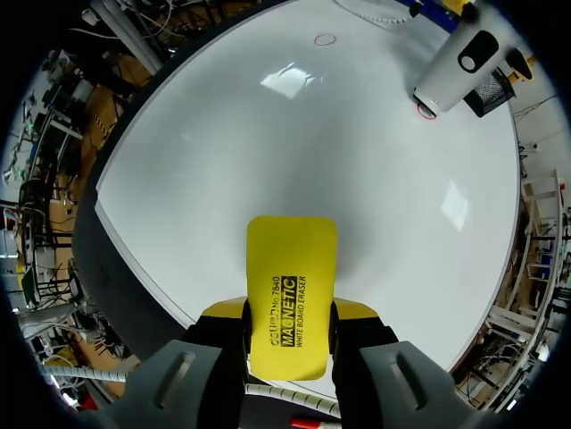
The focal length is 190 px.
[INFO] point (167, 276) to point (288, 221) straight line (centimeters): 14
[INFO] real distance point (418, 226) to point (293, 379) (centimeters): 16
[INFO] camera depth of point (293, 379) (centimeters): 8
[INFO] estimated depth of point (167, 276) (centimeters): 15
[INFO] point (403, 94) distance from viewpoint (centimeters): 16
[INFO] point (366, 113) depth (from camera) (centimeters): 16
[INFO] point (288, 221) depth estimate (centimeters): 9
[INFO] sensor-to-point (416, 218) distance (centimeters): 15
